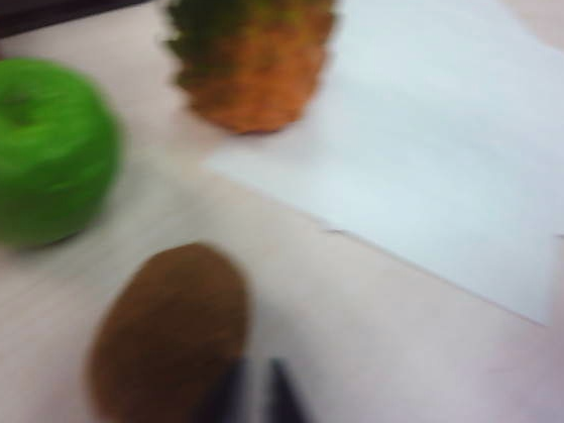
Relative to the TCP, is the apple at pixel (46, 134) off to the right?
no
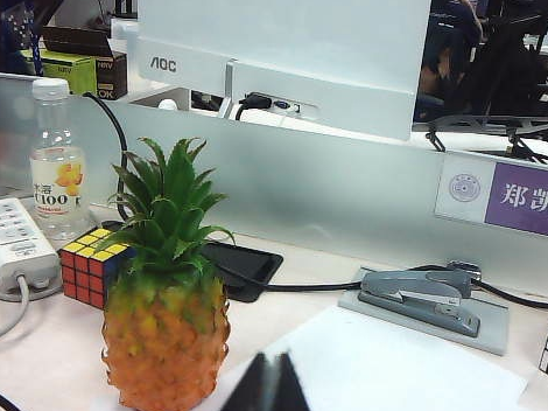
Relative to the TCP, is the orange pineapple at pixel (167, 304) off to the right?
no
